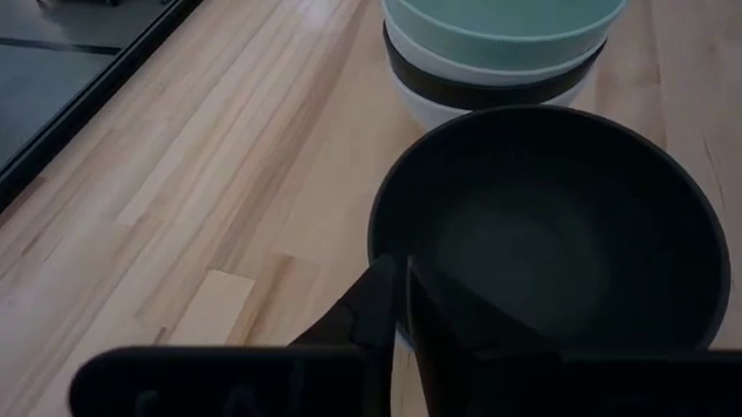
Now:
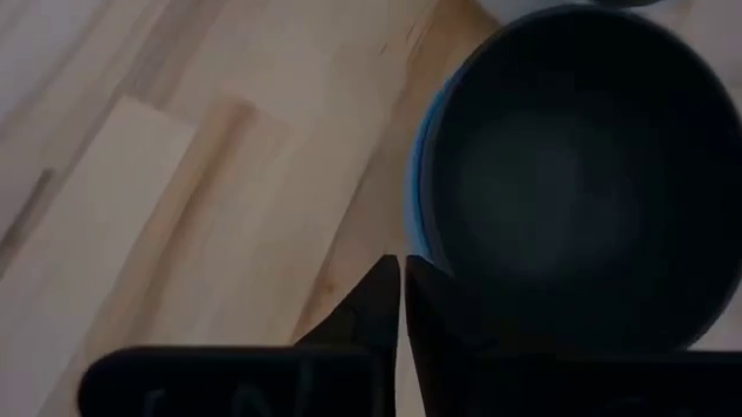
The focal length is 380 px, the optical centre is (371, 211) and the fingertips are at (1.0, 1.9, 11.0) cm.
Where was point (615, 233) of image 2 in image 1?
[598, 281]
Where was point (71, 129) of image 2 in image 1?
[179, 298]
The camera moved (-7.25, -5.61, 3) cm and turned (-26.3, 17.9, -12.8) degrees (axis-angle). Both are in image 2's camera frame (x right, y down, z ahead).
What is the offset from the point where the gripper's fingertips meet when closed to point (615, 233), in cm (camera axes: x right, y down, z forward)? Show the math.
Same point in image 1: (598, 281)
Lens distortion: small
Without the rotation = (598, 281) rotated by (26.3, -17.9, 12.8) degrees = (458, 137)
Disparity in x = 458 − 615 = -157 px
Pixels from centre = 458 − 371 = 87 px
Depth = (focal length × move right − pixels from centre × move ahead) ÷ disparity = (380 × (-7.25) − 87 × 3) ÷ (-157) = (-2755 − 261) ÷ (-157) = -3016 ÷ (-157) = 19.2 cm
Right of the camera = (x − centre x) × depth ÷ focal length = (615 − 371) × 19.2 ÷ 380 = 12.3 cm
Down from the camera = (y − centre y) × depth ÷ focal length = (233 − 211) × 19.2 ÷ 380 = 1.1 cm
Offset = (right, down, depth) − fingertips = (12.3, 1.1, 19.2) − (1.0, 1.9, 11.0) = (11.3, -0.8, 8.2) cm
Between the fingers? no
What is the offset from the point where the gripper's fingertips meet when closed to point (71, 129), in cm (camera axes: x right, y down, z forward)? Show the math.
Same point in image 1: (179, 298)
Lens distortion: small
Without the rotation = (179, 298) rotated by (26.3, -17.9, 12.8) degrees = (-14, 44)
Disparity in x = -14 − 71 = -85 px
Pixels from centre = -14 − 371 = -385 px
Depth = (focal length × move right − pixels from centre × move ahead) ÷ disparity = (380 × (-7.25) − (-385) × 3) ÷ (-85) = (-2755 − (-1155)) ÷ (-85) = -1600 ÷ (-85) = 18.8 cm
Right of the camera ≈ -15.0 cm
Down from the camera ≈ -4.1 cm
Offset = (right, down, depth) − fingertips = (-15.0, -4.1, 18.8) − (1.0, 1.9, 11.0) = (-16.0, -6.0, 7.8) cm
Between the fingers? no
